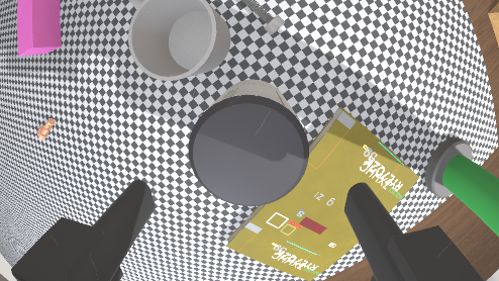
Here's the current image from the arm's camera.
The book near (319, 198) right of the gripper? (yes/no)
Yes

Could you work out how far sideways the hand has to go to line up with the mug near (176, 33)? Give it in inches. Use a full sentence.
Seen from the wrist camera, the mug near (176, 33) is offset from the fingertips by 3.2 inches to the left.

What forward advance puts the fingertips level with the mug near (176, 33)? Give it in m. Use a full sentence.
To be level with the mug near (176, 33), the gripper must still advance 0.140 meters.

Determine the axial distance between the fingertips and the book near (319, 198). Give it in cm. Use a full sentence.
The forward distance from the fingertips along the gripper's pointing direction to the book near (319, 198) is 12.9 centimeters.

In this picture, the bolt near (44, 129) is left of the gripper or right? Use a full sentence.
The lateral correction needed for the bolt near (44, 129) is to the left.

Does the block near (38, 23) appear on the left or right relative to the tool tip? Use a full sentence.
To grasp the block near (38, 23), the jaws have to slide left.

